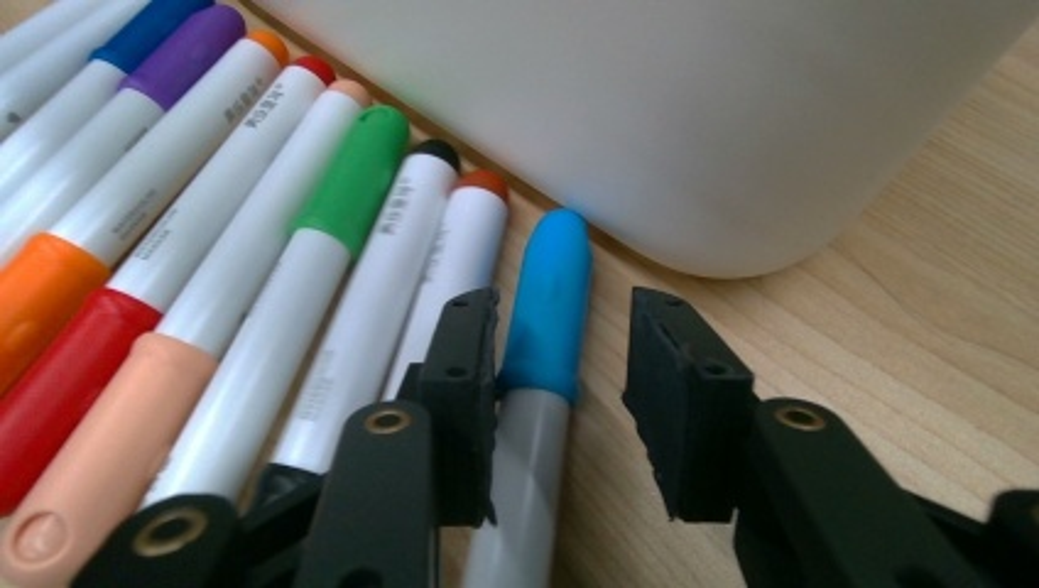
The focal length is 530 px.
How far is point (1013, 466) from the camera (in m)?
0.110
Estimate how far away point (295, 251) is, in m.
0.123
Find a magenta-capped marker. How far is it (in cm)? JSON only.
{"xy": [204, 37], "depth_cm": 16.4}
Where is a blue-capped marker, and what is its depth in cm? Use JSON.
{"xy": [510, 550], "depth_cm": 7.5}
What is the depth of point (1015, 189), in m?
0.148
